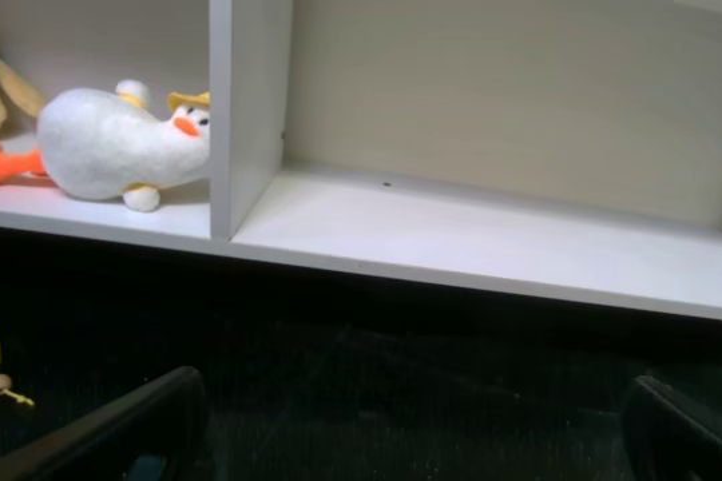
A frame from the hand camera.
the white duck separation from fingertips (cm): 28
